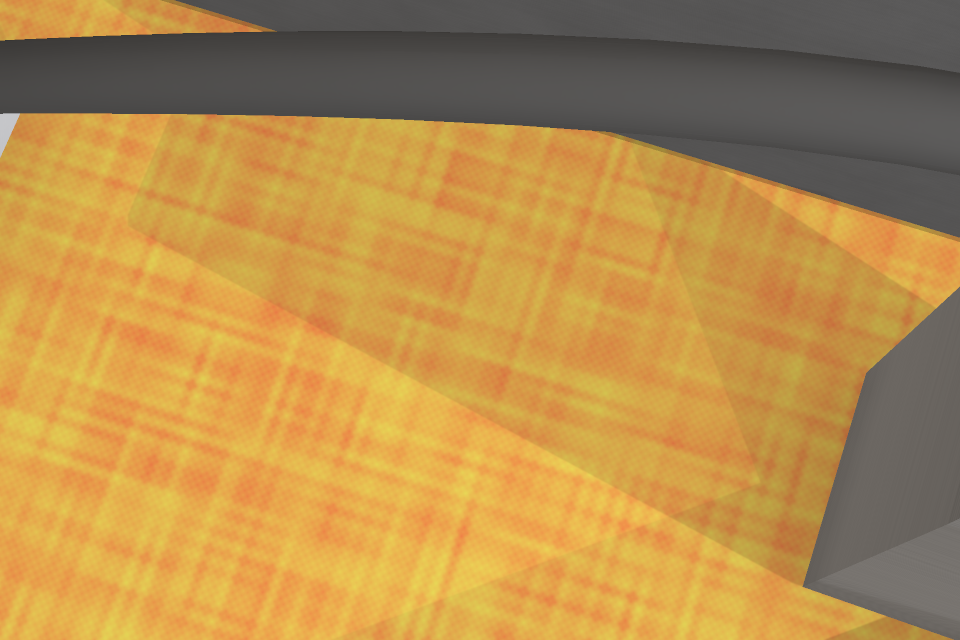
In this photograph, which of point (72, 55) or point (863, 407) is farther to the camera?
point (863, 407)

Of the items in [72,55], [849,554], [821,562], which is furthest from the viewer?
[821,562]

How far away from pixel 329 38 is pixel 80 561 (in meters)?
0.20

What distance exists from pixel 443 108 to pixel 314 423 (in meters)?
0.18

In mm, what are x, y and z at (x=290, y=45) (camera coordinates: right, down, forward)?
(-30, -44, 252)

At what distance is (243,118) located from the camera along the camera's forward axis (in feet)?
1.41

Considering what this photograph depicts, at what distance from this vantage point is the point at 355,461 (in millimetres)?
406

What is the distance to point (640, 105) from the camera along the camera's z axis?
0.23m

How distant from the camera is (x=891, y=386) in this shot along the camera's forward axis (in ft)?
1.21

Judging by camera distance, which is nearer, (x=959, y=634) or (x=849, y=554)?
(x=849, y=554)

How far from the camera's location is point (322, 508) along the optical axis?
403mm

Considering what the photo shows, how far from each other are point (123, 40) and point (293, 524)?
0.540 ft

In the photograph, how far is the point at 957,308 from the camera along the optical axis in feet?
1.06

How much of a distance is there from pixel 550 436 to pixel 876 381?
0.08m

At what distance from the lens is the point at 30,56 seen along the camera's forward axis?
0.932 ft

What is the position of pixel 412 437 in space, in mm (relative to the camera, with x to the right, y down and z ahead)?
(-18, 30, 408)

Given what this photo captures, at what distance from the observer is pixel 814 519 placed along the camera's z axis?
0.40m

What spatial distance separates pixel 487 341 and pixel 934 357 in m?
0.13

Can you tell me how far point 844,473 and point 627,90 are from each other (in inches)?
7.60

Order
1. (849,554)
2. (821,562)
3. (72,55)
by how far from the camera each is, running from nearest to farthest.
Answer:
(72,55) → (849,554) → (821,562)

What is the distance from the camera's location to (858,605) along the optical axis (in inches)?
15.48

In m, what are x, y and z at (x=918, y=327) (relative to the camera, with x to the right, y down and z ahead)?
(0.100, 0.002, 0.359)
